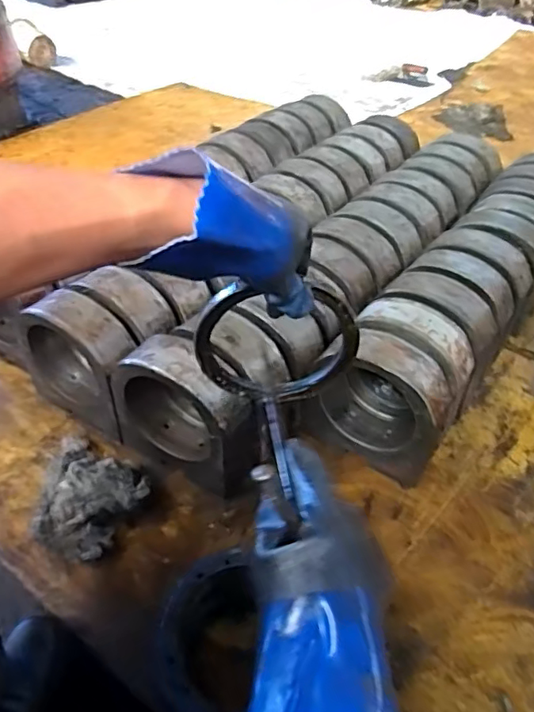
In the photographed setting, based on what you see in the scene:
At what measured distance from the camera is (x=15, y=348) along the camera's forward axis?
1.213m

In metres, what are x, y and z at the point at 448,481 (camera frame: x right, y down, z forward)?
(0.328, 0.228, 1.016)

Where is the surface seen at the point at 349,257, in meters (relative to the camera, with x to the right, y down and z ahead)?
(0.167, -0.199, 1.132)

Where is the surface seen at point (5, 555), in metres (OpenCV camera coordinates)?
(-0.418, 0.318, 0.894)

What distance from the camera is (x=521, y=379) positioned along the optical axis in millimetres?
1213

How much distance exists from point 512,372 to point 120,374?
840 mm

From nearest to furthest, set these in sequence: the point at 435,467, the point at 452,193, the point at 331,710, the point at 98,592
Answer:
the point at 331,710
the point at 98,592
the point at 435,467
the point at 452,193

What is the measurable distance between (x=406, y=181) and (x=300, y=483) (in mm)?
1164

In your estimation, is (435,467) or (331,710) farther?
(435,467)

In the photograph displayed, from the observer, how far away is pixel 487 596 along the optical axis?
867 mm

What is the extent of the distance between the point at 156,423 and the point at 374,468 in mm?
403

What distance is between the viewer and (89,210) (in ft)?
1.084

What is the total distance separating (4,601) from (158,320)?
50.7cm

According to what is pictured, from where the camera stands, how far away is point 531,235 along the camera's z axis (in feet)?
3.990

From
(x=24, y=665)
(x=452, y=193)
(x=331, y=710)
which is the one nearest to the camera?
(x=331, y=710)

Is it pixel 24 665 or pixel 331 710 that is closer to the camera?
pixel 331 710

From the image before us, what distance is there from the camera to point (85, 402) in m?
1.081

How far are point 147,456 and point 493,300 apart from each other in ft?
2.304

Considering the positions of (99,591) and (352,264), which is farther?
(352,264)

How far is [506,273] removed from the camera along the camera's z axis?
3.730ft

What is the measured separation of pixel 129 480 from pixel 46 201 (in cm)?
69.6

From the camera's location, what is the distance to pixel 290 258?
1.404 ft

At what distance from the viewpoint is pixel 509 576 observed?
889 millimetres
